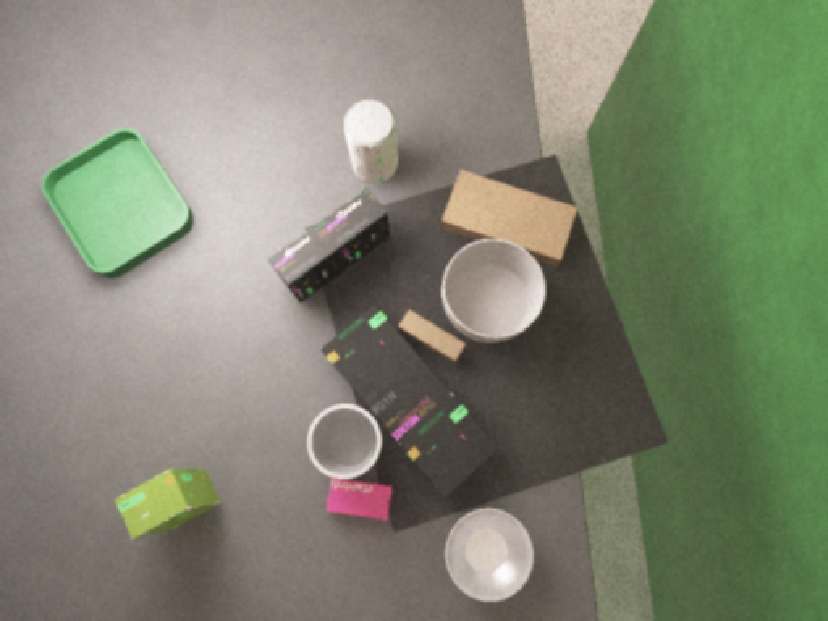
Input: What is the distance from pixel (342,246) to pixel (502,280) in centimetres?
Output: 23.2
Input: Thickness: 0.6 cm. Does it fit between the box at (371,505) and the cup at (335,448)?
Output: yes
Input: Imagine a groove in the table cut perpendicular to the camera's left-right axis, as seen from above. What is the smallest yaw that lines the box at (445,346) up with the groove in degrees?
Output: 58
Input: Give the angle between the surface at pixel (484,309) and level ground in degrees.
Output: 0
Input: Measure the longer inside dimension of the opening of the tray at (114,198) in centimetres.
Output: 17.2
